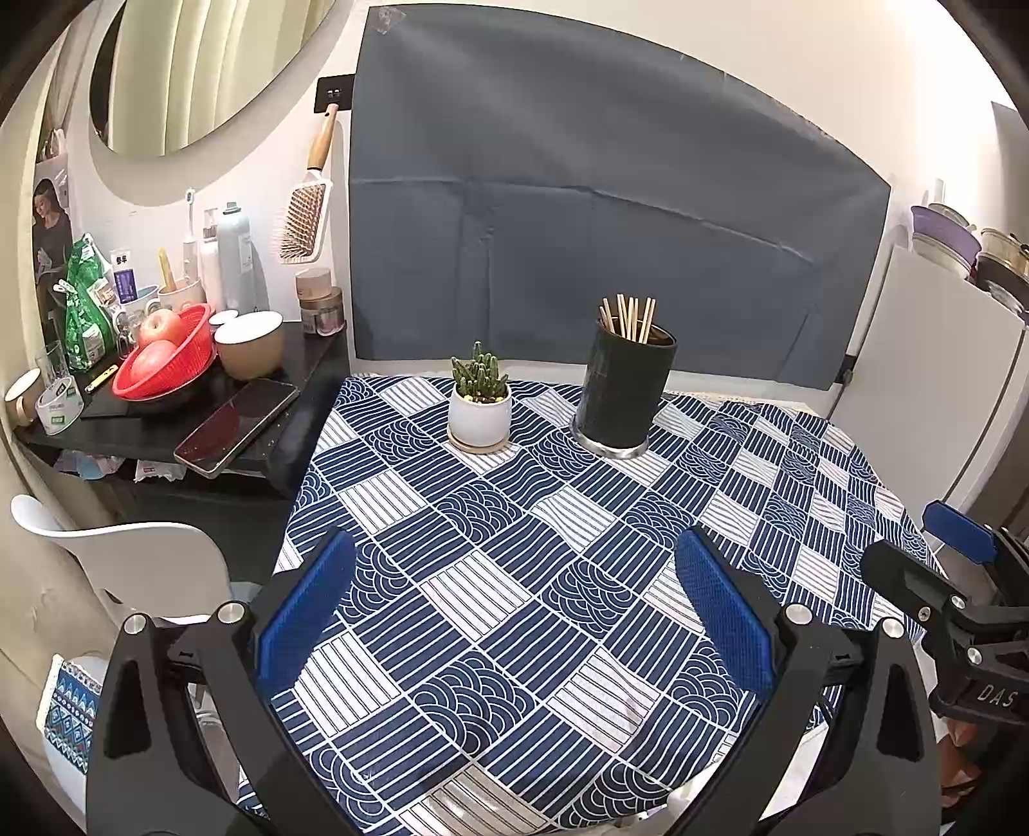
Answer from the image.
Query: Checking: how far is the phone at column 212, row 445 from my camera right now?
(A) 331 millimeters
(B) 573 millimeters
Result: (A)
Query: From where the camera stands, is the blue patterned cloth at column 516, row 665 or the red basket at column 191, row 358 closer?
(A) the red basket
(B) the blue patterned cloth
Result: (B)
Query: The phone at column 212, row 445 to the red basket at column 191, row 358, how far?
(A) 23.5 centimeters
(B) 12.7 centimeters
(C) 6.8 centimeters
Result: (B)
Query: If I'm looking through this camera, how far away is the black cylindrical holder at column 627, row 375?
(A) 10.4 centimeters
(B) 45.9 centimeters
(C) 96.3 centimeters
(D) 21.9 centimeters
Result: (B)
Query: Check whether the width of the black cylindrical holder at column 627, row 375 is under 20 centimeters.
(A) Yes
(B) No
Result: (A)
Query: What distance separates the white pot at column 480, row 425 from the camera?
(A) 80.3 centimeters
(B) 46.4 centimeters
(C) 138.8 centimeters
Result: (B)
